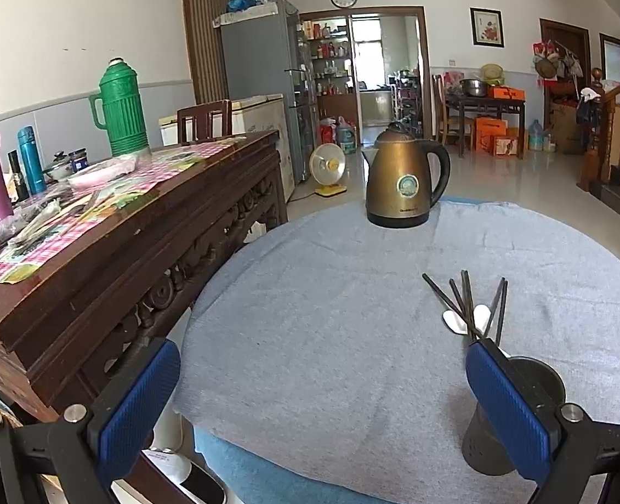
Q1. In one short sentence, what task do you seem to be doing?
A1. I seem to be handling a dark cup that holds chopsticks and spoons on a cloth-covered table.

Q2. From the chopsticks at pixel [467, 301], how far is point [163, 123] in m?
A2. 1.90

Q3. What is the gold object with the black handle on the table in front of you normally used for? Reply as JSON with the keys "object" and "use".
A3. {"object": "kettle", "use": "boiling and pouring water"}

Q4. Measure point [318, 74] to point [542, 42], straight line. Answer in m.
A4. 3.49

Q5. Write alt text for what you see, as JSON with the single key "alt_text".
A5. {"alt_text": "A gripper with blue pads reaches over a table covered with a grey-blue cloth in a home, with a carved wooden sideboard to the left."}

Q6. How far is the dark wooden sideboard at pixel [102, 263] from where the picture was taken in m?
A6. 0.38

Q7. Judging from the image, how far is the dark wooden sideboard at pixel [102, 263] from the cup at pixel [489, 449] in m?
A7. 0.48

